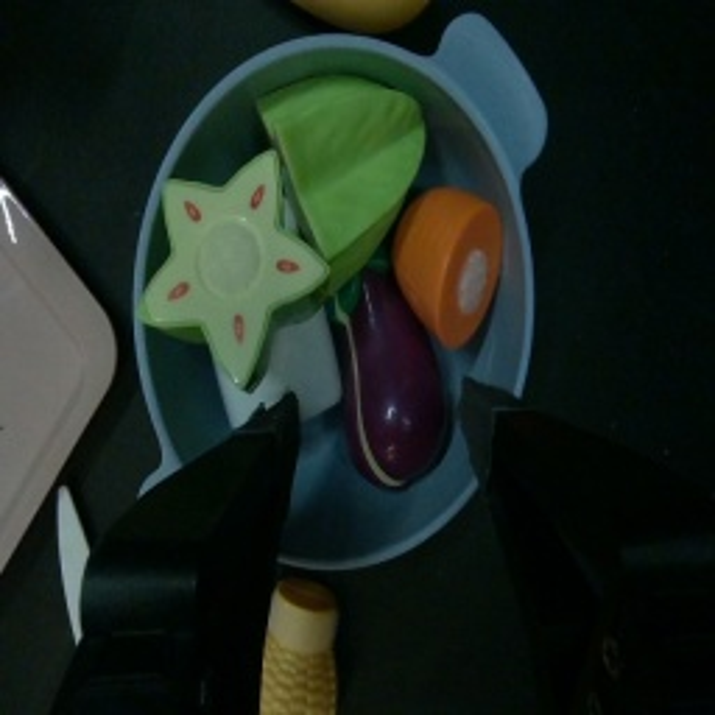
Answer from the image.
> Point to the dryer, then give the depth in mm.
can't see any dryer
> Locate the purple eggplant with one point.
(395, 400)
